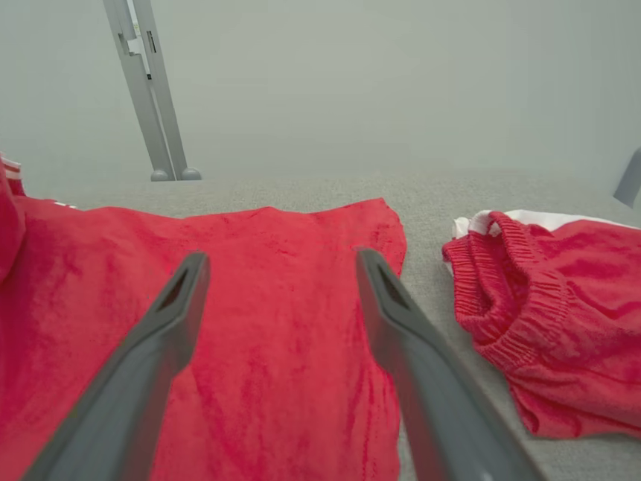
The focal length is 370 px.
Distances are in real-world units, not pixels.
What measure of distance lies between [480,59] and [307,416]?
0.709m

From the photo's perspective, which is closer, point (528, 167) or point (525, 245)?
point (525, 245)

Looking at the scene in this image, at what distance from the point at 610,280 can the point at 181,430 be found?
0.876 ft

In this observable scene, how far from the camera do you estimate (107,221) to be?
266mm

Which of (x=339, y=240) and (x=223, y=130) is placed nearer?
(x=339, y=240)

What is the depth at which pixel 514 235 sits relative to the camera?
0.236 meters

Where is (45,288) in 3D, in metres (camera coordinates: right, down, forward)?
(-0.182, 0.033, 0.219)

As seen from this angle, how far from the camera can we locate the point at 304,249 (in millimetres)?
299

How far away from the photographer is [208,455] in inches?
6.50

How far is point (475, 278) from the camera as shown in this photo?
240mm

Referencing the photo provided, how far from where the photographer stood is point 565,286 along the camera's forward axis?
199 millimetres

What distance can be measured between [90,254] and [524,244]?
0.920 feet

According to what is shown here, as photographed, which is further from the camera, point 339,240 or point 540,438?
point 339,240

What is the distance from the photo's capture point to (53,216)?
252mm

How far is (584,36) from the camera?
68.1 cm

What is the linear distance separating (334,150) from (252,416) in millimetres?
639

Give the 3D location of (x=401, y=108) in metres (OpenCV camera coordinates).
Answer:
(0.152, -0.253, 0.721)
